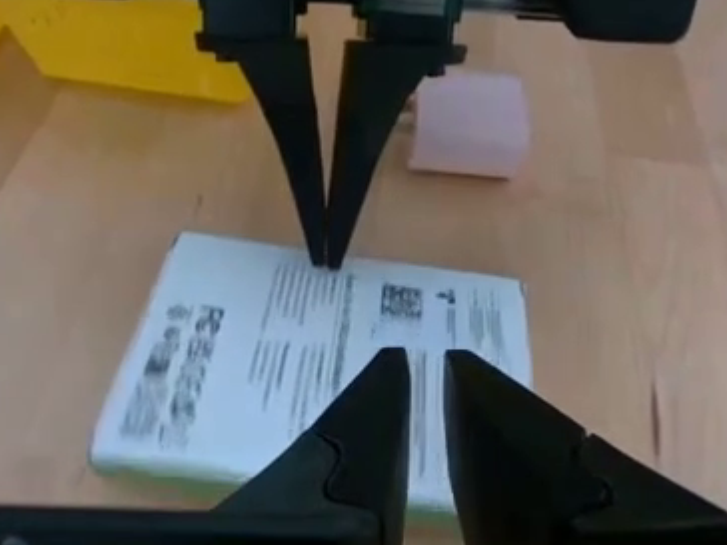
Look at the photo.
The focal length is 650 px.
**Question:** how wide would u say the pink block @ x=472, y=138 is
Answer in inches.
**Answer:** 1.6 in, roughly.

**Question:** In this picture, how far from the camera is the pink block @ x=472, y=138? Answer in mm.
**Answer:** Close to 237 mm.

